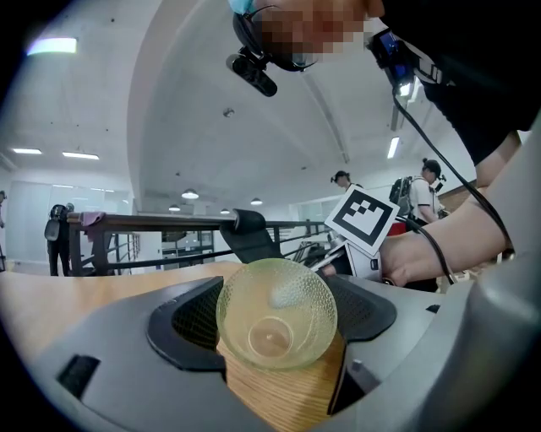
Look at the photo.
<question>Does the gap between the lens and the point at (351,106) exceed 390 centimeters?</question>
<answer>no</answer>
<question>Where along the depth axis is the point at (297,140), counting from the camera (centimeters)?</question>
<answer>Roughly 338.3 centimeters.</answer>
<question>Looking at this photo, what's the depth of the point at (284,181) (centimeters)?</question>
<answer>Somewhere near 553.0 centimeters.</answer>
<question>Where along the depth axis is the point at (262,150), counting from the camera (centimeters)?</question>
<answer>I'd say 360.1 centimeters.</answer>
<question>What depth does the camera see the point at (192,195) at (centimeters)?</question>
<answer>It's about 352.2 centimeters away.</answer>
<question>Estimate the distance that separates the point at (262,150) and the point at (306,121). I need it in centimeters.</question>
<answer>The distance is about 151.5 centimeters.</answer>
